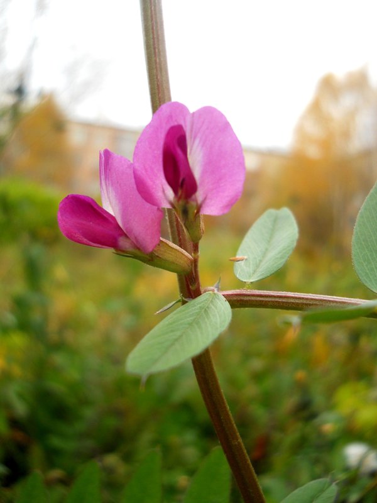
I'd like to know the width of the pink flower at pixel x=190, y=160. I need it in meters. Return JSON.
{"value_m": 0.019}
How long is the small green leaflet at pixel x=181, y=334 in reality? I need it in meters. Return JSON.
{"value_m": 0.018}
Find the depth of the pink flower at pixel x=190, y=160. I need it in meters. Return JSON.
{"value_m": 0.118}
